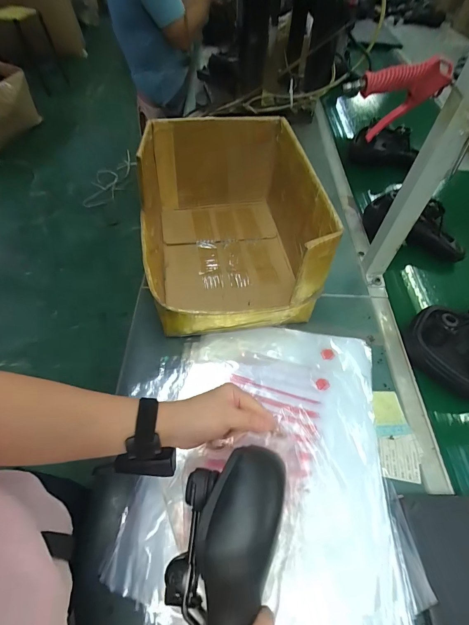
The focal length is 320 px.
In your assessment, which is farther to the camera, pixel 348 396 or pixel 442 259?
pixel 442 259

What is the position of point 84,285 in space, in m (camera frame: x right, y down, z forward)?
(-0.741, -0.134, 1.589)

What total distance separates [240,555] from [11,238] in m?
1.87

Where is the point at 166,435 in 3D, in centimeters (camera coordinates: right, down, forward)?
(-7.7, 13.8, 36.2)

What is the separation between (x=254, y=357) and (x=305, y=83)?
955 mm

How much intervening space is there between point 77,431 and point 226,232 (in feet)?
2.04

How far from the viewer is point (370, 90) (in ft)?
1.44

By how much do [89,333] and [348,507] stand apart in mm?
1312

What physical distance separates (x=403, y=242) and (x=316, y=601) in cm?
61.4

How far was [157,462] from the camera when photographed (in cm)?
39.2

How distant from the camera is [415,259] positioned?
0.83 m

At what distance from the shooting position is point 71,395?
341 millimetres

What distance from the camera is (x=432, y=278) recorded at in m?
0.81

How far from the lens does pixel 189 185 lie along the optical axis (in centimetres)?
80.7

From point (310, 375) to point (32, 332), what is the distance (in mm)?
1344

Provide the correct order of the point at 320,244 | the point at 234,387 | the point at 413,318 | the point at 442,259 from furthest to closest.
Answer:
the point at 442,259 > the point at 413,318 > the point at 320,244 > the point at 234,387

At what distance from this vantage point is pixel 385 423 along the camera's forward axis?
543mm

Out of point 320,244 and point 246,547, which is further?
point 320,244

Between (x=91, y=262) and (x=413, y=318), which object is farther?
(x=91, y=262)

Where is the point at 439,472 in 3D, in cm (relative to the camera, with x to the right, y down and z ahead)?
(32.1, 25.0, 50.2)

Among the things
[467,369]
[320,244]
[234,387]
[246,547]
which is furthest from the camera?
[467,369]

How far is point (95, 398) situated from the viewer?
1.153 ft

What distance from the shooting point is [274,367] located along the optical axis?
59.9 centimetres
